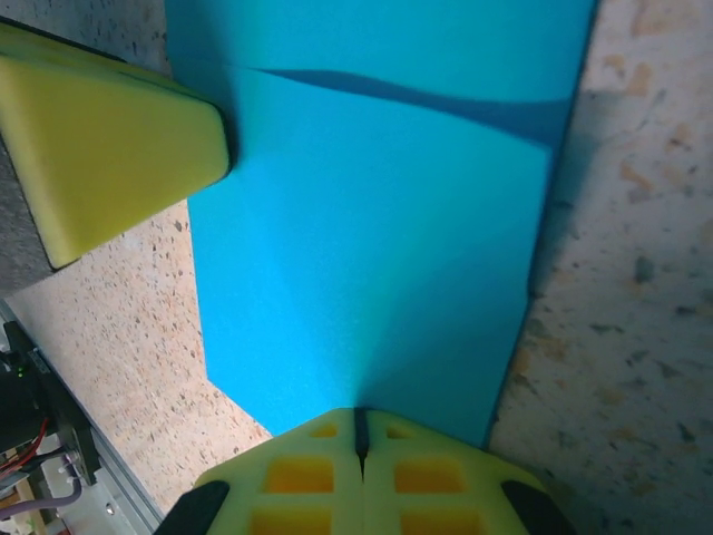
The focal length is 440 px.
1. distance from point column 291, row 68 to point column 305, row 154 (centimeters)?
1.5
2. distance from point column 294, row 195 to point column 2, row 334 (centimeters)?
53.9
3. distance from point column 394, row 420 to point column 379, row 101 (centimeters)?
5.7
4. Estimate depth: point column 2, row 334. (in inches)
18.4
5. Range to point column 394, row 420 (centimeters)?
8.3
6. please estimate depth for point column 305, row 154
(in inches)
3.2
